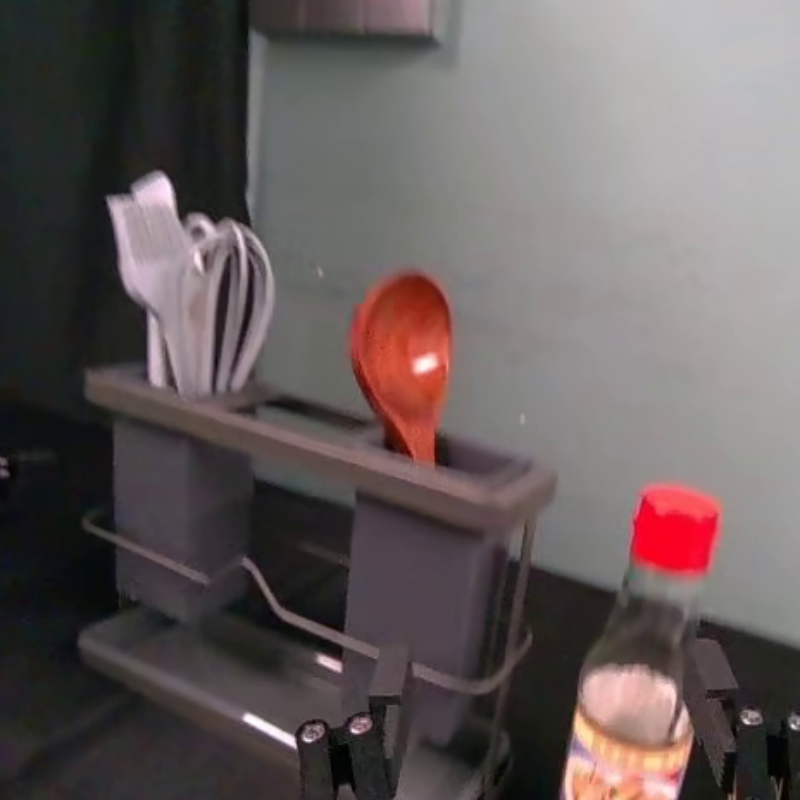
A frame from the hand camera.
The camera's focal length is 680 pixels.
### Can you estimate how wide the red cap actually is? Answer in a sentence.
Side to side, the width of the red cap is about 28 mm.

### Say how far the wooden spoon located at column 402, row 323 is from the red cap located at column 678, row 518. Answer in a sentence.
A straight line from the wooden spoon located at column 402, row 323 to the red cap located at column 678, row 518 would be 144 mm long.

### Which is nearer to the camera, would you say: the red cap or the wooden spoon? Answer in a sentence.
The nearer to the camera, of the red cap and the wooden spoon, is the red cap.

